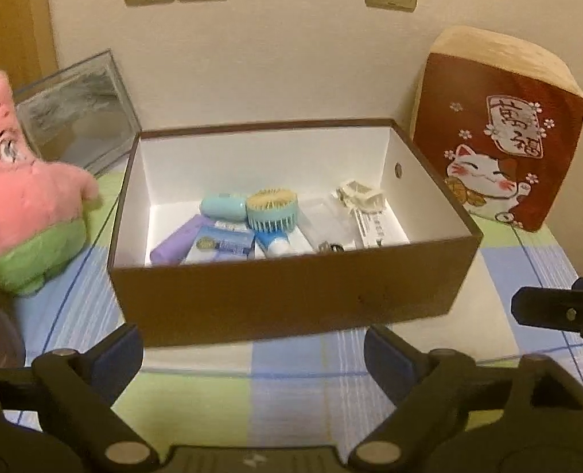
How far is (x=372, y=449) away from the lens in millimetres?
63

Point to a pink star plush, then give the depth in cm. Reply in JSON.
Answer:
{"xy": [19, 201], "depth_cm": 37.4}

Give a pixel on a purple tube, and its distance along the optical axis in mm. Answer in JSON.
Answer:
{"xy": [179, 244], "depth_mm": 485}

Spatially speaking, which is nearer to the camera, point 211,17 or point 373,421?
point 373,421

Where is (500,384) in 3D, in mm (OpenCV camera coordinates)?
(47, 33, 84)

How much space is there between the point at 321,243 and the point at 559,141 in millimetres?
351

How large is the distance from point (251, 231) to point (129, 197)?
5.60 inches

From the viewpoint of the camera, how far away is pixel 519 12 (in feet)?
1.958

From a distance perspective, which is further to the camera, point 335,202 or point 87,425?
point 335,202

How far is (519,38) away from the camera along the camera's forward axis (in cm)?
57.8

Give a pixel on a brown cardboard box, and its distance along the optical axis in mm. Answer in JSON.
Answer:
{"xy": [294, 298], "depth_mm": 383}

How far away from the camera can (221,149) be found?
0.539m

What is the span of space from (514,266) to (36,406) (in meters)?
0.568

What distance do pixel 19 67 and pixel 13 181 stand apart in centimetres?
24.6

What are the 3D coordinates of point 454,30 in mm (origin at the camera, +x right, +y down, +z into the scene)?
(261, -318, 579)

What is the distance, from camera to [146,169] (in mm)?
536

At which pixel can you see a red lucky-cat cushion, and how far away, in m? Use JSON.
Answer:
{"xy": [501, 138], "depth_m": 0.520}

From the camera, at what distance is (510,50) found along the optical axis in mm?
515

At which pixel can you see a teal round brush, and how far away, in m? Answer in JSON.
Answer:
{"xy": [269, 210], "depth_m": 0.496}

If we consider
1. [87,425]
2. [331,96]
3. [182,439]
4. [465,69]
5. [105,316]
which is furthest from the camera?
[331,96]

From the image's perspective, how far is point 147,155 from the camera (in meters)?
0.522

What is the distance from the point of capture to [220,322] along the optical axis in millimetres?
388
